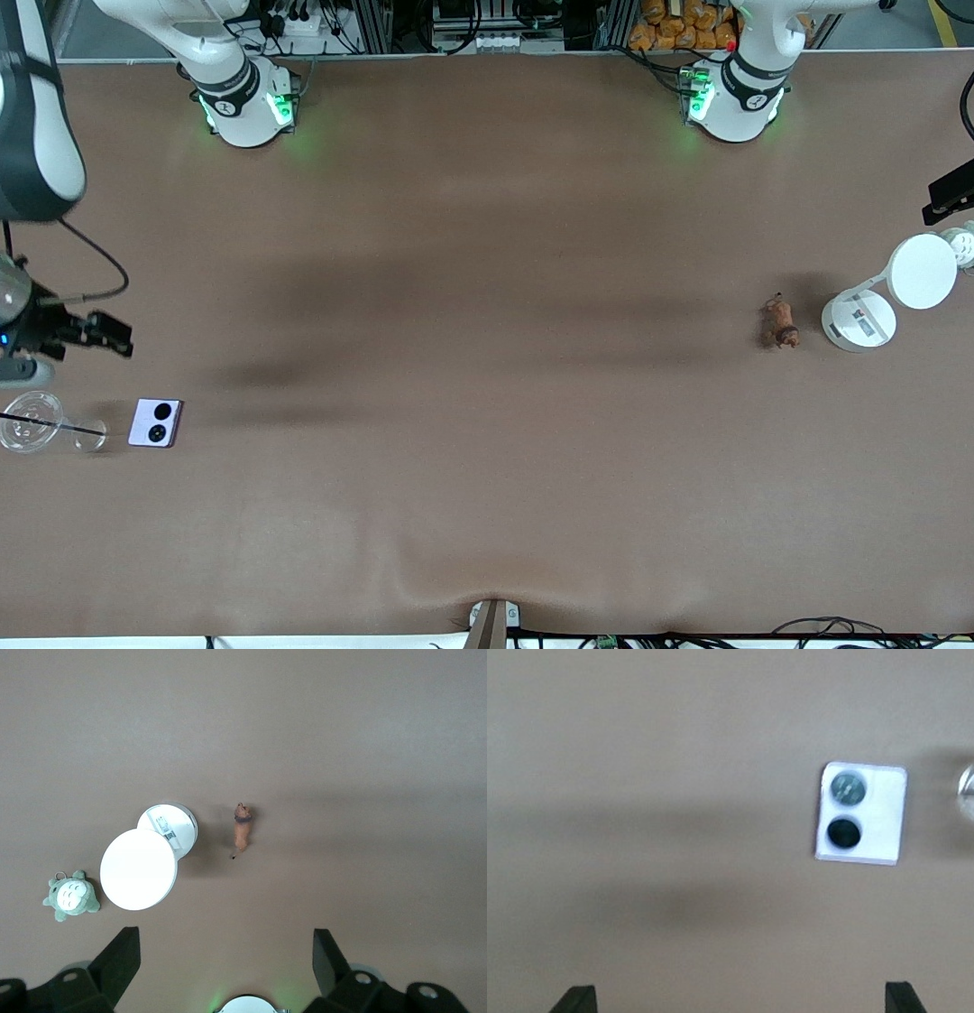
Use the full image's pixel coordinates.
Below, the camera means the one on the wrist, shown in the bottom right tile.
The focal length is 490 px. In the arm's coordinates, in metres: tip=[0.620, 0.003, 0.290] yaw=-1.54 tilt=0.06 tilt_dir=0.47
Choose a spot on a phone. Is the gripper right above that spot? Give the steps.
Phone: at (860, 813)
Going straight down, the gripper lands at: (767, 858)
Offset right in the image ≈ 0.085 m
Offset up in the image ≈ 0.041 m
Image right, in the arm's axes = (cos(yaw), sin(yaw)) = (cos(-1.54), sin(-1.54)) = (0.031, -1.000)
Image up, in the arm's axes = (-sin(yaw), cos(yaw)) = (1.000, 0.031)
Move = offset right × image right + offset up × image up = 0.085 × (0.031, -1.000) + 0.041 × (1.000, 0.031) = (0.044, -0.084) m
Goal = tip + move = (0.620, 0.003) + (0.044, -0.084) = (0.664, -0.081) m
Distance to move = √(0.044² + (-0.084)²) = 0.095 m
Lined up (within 0.02 m)? 0.095 ≥ 0.02, so no
